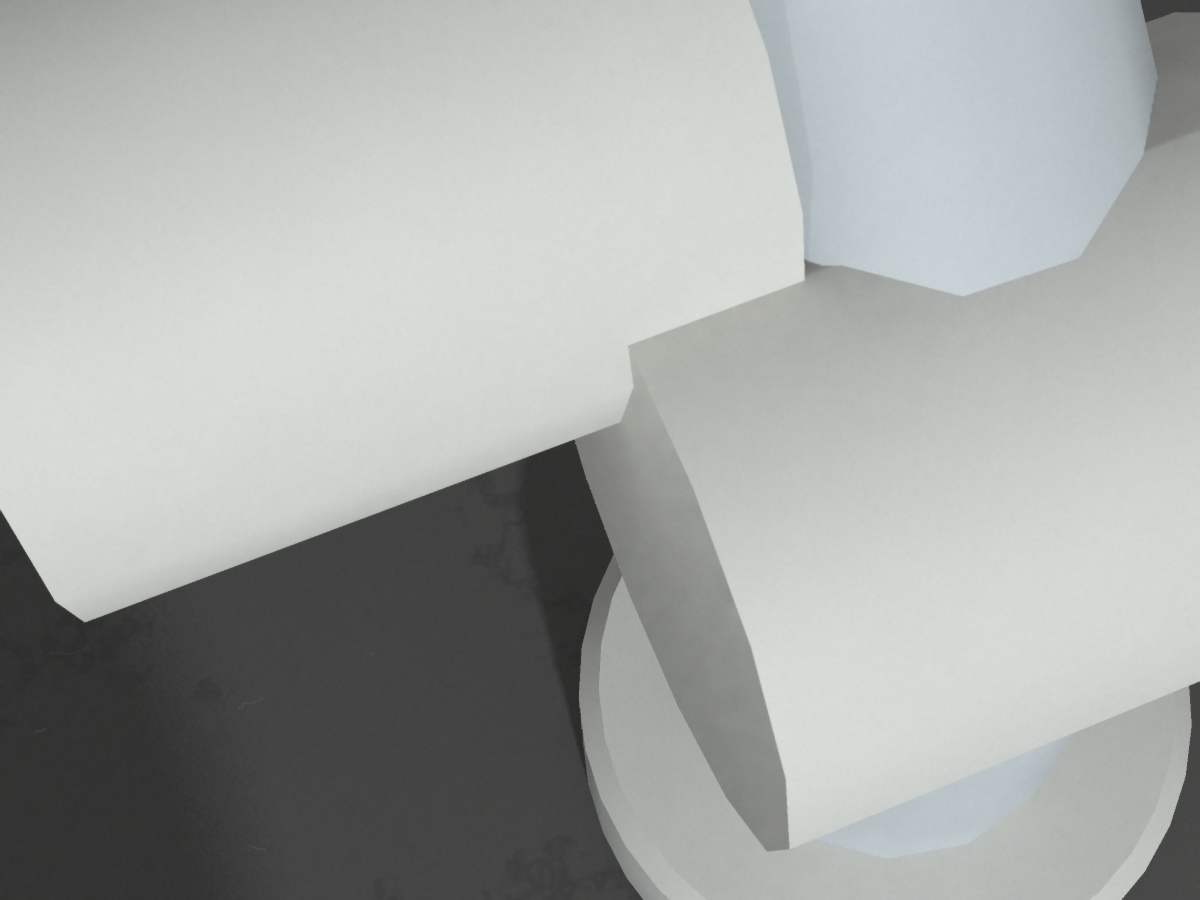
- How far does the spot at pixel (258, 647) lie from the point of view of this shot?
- approximately 447 millimetres
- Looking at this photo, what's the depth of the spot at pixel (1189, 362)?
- approximately 255 millimetres
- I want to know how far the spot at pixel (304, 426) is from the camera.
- approximately 242 millimetres
